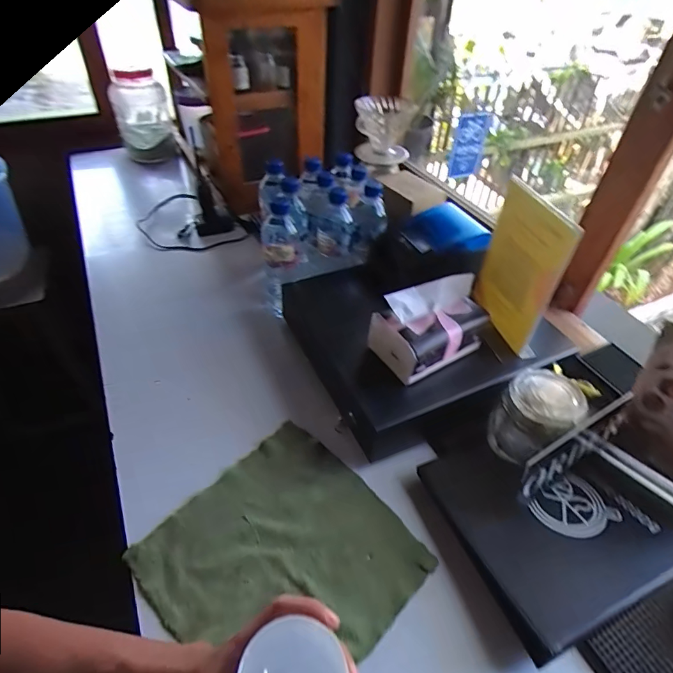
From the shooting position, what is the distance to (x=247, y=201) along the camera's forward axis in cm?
108.7

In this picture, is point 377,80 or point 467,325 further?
point 377,80

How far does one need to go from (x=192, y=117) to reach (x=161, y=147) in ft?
0.386

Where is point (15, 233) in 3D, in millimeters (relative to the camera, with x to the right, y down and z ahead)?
(-783, -251, 1056)

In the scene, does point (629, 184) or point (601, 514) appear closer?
point (601, 514)

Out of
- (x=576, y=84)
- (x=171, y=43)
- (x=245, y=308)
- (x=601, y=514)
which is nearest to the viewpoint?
(x=601, y=514)

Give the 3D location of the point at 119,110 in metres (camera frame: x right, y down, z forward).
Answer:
(-0.570, -0.593, 1.141)

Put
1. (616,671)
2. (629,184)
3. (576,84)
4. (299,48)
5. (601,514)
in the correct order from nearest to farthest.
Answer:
(616,671), (601,514), (629,184), (299,48), (576,84)

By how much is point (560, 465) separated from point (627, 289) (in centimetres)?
233.2

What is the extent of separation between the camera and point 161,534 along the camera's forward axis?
52.6cm

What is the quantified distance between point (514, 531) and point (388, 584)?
164mm

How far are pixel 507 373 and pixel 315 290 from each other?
345mm

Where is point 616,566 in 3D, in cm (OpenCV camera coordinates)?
(30.9, 25.4, 47.9)

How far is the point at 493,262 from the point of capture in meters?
0.700

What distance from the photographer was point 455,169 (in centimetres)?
211.7

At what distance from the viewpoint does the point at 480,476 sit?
0.573 m

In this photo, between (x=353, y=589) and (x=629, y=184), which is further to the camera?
(x=629, y=184)

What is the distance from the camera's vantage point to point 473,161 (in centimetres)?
211.5

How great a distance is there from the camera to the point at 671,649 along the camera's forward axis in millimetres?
465

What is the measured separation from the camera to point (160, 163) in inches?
46.94

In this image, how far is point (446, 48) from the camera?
1.144 metres

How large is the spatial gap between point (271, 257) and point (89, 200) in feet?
2.955

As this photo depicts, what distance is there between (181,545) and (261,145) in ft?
2.782
